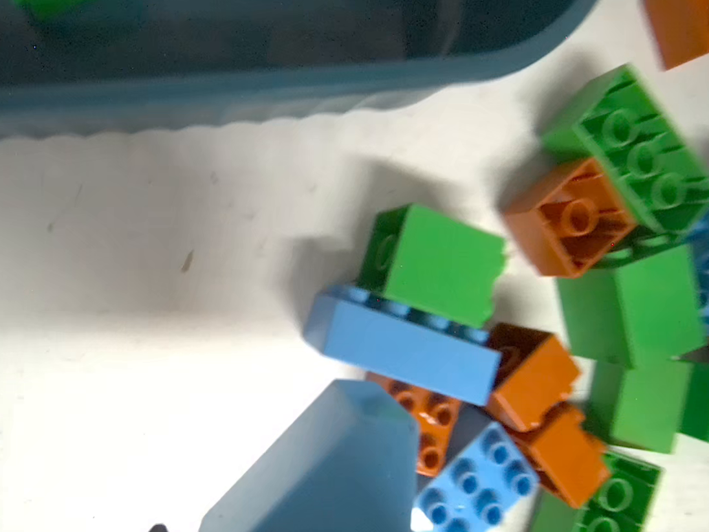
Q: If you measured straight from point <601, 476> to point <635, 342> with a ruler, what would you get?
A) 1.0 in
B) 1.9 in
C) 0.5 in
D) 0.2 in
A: B
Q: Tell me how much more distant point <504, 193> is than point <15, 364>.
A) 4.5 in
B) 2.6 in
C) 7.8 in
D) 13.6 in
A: B
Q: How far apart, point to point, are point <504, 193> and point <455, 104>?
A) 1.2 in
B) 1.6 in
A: B
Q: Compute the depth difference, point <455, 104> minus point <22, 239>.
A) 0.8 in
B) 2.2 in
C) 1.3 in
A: B
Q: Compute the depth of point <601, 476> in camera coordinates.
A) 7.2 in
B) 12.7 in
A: A
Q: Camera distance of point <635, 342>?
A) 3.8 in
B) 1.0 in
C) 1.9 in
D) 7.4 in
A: D
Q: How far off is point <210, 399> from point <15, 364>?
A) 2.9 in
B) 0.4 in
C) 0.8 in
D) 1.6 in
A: A
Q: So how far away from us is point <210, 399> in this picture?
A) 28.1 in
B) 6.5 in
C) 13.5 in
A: B
